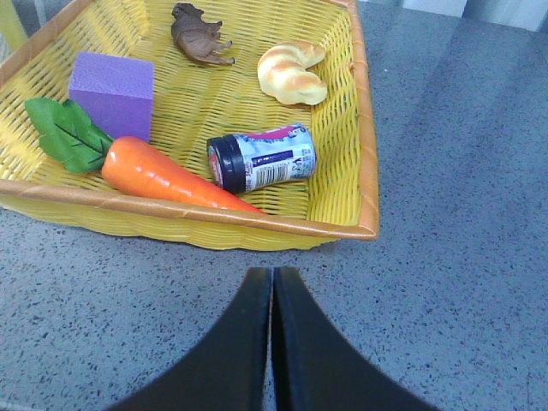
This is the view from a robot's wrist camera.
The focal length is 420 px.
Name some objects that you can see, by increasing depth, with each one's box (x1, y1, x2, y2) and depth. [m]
- orange toy carrot: [25, 98, 264, 213], 0.308 m
- small cylindrical can: [207, 123, 316, 194], 0.319 m
- purple box: [68, 52, 154, 141], 0.325 m
- toy croissant: [258, 40, 327, 105], 0.428 m
- yellow tray: [0, 0, 379, 250], 0.440 m
- brown toy turtle: [171, 3, 235, 64], 0.477 m

